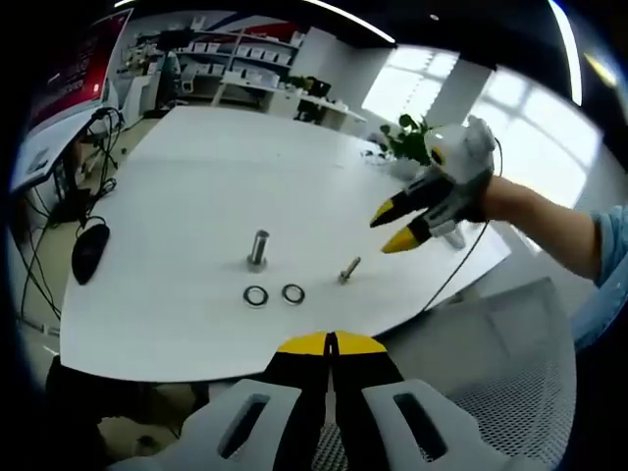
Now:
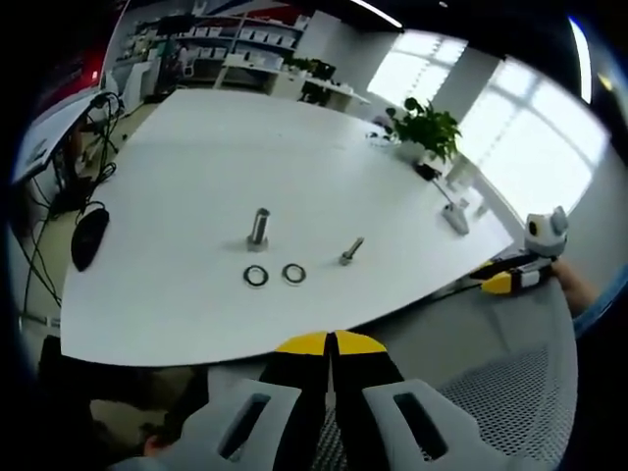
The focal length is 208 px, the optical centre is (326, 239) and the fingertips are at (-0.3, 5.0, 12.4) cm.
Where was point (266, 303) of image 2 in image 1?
[265, 323]
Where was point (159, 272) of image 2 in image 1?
[159, 290]
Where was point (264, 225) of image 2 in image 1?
[263, 246]
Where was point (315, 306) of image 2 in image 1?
[314, 325]
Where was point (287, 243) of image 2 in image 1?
[286, 263]
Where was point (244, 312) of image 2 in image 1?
[244, 331]
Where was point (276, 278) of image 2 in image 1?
[275, 298]
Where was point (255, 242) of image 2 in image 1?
[254, 263]
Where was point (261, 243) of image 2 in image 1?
[260, 264]
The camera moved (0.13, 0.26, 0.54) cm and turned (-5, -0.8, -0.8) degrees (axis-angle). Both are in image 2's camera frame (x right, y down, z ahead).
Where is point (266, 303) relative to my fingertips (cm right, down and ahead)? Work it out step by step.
In image 1: (265, 323)
Lens distortion: small
With the camera's turn undone = (265, 323) rotated by (5, 0.8, 0.8) degrees = (269, 301)
Shift in x = 269 - 266 = 3 px, too small to triangulate
Depth by eye ≈ 25.8 cm
Right of the camera ≈ -7.9 cm
Down from the camera ≈ 8.5 cm
Offset = (right, down, depth) - fingertips = (-7.9, 8.5, 25.8) - (-0.3, 5.0, 12.4) = (-7.6, 3.5, 13.4) cm
If I closed now, would that point be between the fingertips? no
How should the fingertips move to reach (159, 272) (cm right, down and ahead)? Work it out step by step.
In image 1: (159, 290)
Lens distortion: too large to triangulate
Depth by eye ≈ 21.3 cm
Right of the camera ≈ -22.7 cm
Down from the camera ≈ 4.5 cm
Offset = (right, down, depth) - fingertips = (-22.7, 4.5, 21.3) - (-0.3, 5.0, 12.4) = (-22.4, -0.5, 8.9) cm
If I closed now, would that point be between the fingertips? no
